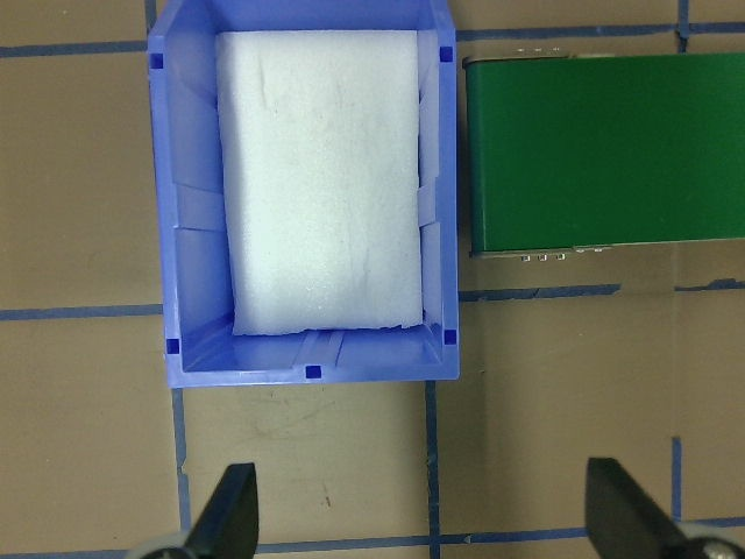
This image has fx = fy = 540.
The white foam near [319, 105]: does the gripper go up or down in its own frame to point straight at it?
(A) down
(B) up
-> (B)
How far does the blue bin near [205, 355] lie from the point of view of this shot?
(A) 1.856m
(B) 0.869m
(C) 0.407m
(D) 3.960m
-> (C)
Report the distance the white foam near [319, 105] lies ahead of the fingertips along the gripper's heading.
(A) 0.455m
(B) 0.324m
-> (B)
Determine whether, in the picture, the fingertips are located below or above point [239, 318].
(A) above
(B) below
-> (B)
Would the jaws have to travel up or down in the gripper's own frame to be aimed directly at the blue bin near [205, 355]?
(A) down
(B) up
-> (A)
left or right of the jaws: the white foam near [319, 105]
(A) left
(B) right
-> (A)
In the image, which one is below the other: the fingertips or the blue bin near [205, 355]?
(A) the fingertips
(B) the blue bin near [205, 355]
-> (A)
